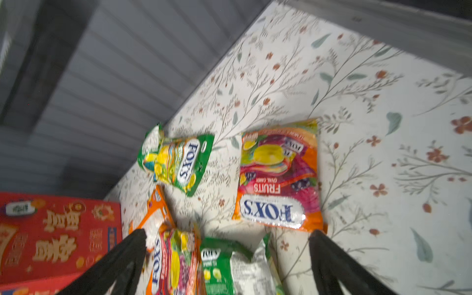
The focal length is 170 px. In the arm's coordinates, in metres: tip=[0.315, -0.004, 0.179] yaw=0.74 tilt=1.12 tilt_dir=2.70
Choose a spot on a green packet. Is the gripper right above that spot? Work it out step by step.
Green packet: at (238, 272)
Spot straight below the gripper: (310, 243)
Error right in the picture: about -0.081 m
Error up in the picture: about -0.029 m
Picture right, in the arm's axes = (cos(yaw), sin(yaw)) = (cos(0.74), sin(0.74)) = (0.738, 0.674)
Picture up, in the arm's axes = (-sin(yaw), cos(yaw)) = (-0.674, 0.738)
Move = error right * picture right + error up * picture up = -0.081 * (0.738, 0.674) + (-0.029) * (-0.674, 0.738) = (-0.040, -0.076) m
Target = tip + move = (0.315, -0.004) + (-0.040, -0.076) = (0.275, -0.080) m
Length of the move = sqrt((-0.040)^2 + (-0.076)^2) = 0.086 m
Lined up (within 0.02 m)? 0.086 >= 0.02, so no
